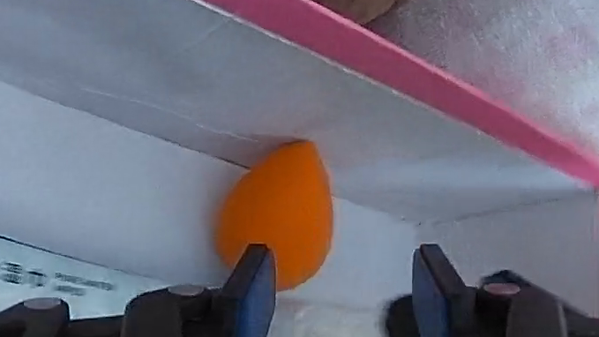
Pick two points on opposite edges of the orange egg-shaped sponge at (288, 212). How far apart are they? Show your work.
Physical size ≈ 3.6 cm
Edges: (233, 187), (332, 232)
Size in the image = √((332 − 233)² + (232 − 187)²) = 109 px
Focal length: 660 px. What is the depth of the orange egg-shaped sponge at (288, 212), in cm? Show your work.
Depth = focal length × physical size ÷ size in the image = 660 × 3.6 ÷ 109 = 21.8 cm
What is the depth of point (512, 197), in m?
0.24
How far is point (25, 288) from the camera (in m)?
0.16
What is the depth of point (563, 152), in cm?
20.2
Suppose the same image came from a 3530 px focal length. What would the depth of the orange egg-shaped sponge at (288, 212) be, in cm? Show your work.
Depth = focal length × physical size ÷ size in the image = 3530 × 3.6 ÷ 109 = 116.6 cm
